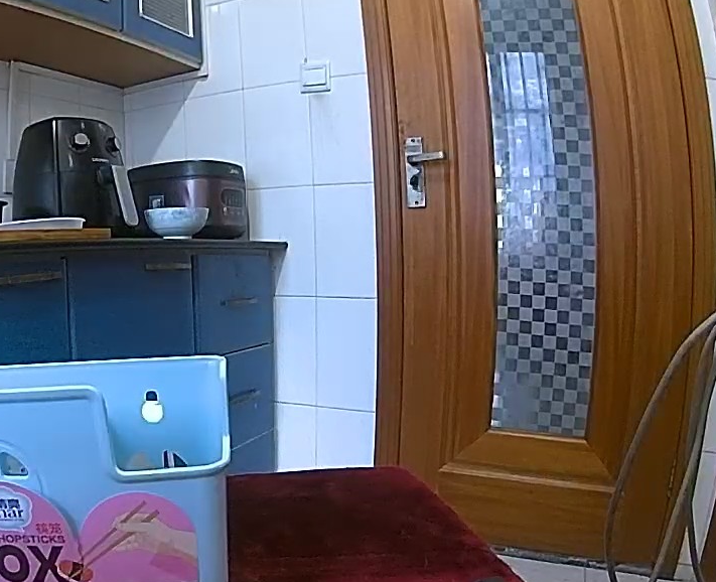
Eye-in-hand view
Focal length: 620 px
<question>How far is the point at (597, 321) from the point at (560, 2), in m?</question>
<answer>0.81</answer>
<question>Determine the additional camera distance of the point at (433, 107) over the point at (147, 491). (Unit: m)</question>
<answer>1.32</answer>
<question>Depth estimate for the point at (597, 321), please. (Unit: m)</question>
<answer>1.45</answer>
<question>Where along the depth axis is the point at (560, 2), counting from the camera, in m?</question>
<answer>1.43</answer>
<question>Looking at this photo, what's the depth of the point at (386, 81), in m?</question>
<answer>1.58</answer>
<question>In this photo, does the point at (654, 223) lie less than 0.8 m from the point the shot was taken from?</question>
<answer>Nope.</answer>
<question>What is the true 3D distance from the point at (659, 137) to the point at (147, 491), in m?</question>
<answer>1.50</answer>
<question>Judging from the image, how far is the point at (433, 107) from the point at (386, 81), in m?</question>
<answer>0.14</answer>
